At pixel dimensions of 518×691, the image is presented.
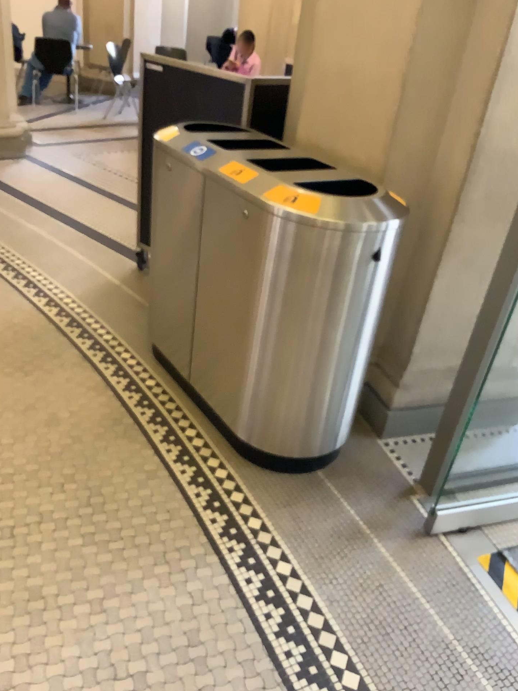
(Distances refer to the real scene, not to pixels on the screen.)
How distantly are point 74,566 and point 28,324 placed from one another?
1475 millimetres

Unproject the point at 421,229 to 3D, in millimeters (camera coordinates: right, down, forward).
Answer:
(616, -439, 2209)

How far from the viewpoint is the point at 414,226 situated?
2236 mm

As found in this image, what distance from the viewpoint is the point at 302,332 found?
185cm

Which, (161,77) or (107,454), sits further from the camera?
(161,77)

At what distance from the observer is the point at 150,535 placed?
1.86 meters

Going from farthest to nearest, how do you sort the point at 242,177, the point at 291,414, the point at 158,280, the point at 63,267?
the point at 63,267 → the point at 158,280 → the point at 291,414 → the point at 242,177

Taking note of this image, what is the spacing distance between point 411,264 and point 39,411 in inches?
61.9

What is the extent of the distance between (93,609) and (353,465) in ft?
3.59

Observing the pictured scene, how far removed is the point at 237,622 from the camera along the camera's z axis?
5.35 feet

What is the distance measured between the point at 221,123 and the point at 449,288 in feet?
4.35

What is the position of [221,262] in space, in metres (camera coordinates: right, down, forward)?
(-0.13, -0.29, 2.03)

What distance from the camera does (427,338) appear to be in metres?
2.32

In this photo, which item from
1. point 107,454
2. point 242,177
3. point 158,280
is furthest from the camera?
point 158,280

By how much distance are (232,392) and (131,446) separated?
1.45 ft

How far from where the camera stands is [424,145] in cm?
209

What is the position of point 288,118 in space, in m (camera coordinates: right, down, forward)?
(0.13, -0.97, 2.48)

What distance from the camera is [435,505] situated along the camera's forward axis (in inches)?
82.9

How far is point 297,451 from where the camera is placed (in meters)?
2.11

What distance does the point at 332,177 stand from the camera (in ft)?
6.68

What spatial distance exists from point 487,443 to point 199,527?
1.30 metres

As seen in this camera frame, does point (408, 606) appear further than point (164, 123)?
No
